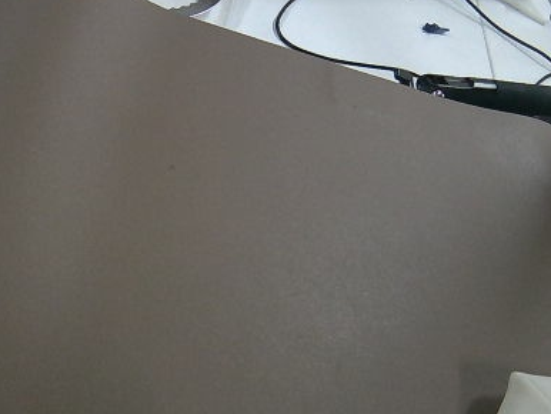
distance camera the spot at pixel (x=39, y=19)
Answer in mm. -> 340 mm from the camera.
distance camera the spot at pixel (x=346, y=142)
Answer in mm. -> 364 mm from the camera.
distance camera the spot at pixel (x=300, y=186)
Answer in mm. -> 333 mm from the camera.
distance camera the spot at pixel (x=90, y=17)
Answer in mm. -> 353 mm from the camera.
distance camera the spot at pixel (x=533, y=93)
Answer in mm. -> 537 mm from the camera.
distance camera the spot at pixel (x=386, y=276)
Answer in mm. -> 317 mm from the camera.
